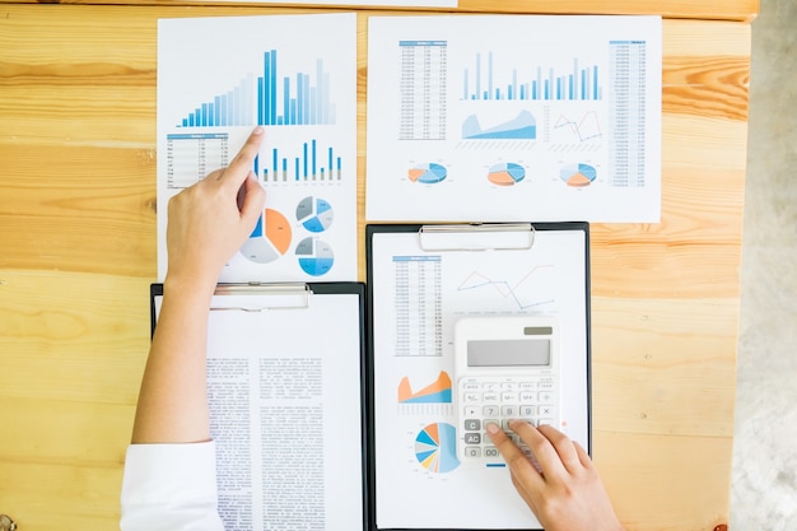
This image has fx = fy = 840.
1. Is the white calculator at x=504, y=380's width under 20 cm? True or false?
true
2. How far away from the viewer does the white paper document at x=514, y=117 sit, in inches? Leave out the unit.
33.3
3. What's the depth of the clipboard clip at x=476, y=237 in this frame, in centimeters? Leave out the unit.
84.4
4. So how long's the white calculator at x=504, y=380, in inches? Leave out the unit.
6.0
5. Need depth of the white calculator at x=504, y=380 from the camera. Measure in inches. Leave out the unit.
32.3
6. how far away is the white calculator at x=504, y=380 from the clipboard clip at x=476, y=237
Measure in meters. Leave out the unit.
0.145
